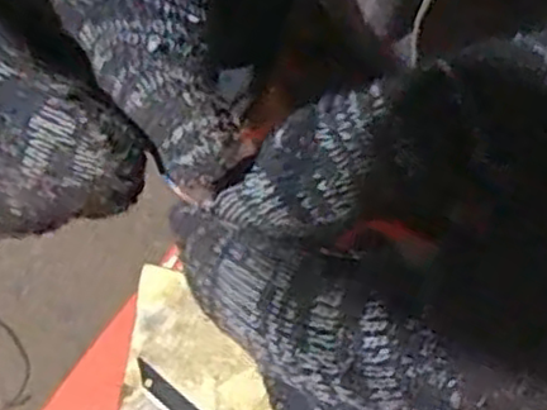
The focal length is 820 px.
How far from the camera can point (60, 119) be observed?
0.522 ft

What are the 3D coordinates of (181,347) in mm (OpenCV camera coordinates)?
(-36, 60, 360)

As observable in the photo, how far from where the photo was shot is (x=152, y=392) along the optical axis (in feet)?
1.155

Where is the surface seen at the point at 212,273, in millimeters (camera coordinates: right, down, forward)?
(-10, 13, 157)

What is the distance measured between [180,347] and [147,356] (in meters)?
0.014

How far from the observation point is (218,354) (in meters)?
0.354

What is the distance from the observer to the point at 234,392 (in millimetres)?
342

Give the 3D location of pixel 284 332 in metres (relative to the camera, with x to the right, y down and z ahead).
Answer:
(0.002, 0.022, 0.143)

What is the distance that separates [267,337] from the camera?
0.147 metres

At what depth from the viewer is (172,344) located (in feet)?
1.183

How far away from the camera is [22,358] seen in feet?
2.864

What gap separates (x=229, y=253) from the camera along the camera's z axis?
0.512 feet

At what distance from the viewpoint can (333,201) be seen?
0.512 ft
